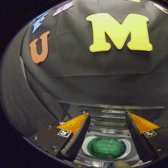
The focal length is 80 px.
The camera depth at the spot at (108, 99) is 0.58 meters.
A string stretched from the spot at (143, 101) to the spot at (108, 99) would measure 0.32 meters.
When the spot at (143, 101) and the spot at (144, 56) are compared by distance to the camera, the closer is the spot at (144, 56).
The spot at (148, 101) is at a depth of 0.45 meters.
Along the camera's viewing axis, the spot at (138, 72) is 0.37 meters out.
The segment joining the spot at (148, 101) and the spot at (144, 56) has a length of 0.46 meters.
The spot at (165, 94) is at a depth of 0.35 meters.
